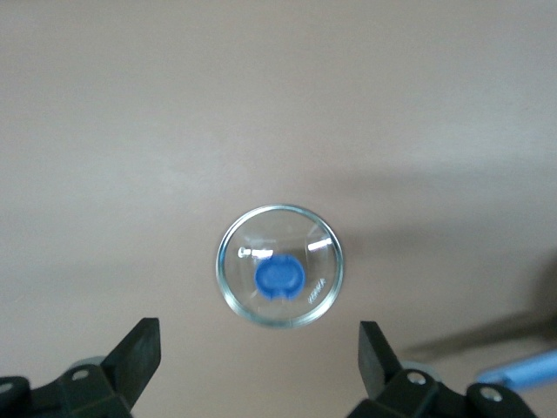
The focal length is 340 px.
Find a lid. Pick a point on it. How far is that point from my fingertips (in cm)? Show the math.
Where the fingertips would meet: pixel (260, 340), depth ≈ 16.4 cm
Lid: pixel (279, 259), depth ≈ 40.4 cm
Ahead = object depth − fingertip depth = 40.4 − 16.4 = 24.0 cm
Right of the fingertips ≈ 0.9 cm
Down from the fingertips ≈ -0.7 cm
Total distance = √(ahead² + right² + down²) = √(24.0² + 0.9² + (-0.7)²) = 24.0 cm
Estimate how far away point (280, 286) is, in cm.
40.6
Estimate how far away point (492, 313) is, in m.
0.459
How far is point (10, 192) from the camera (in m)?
0.456
